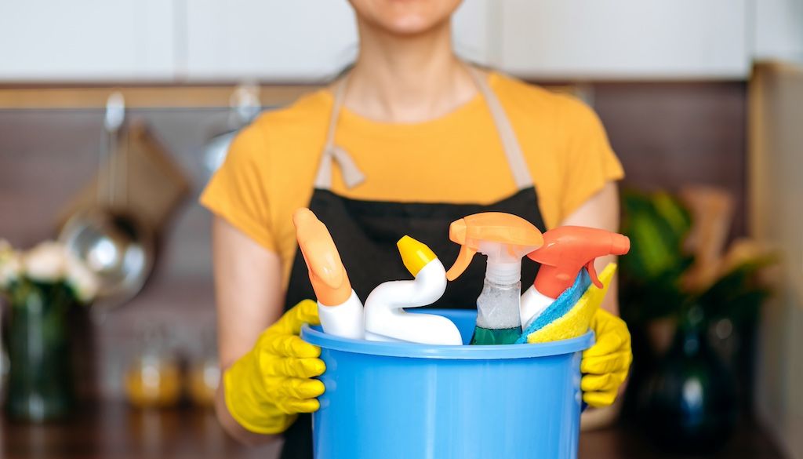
the glass vase at (690, 394) vs the spray bottle at (498, 270) nearer:
The spray bottle.
the spot at pixel (547, 286) range from camera:
1.2 m.
which nearer the hanging ladle at (111, 224) vs the yellow rubber glove at (276, 375):
The yellow rubber glove.
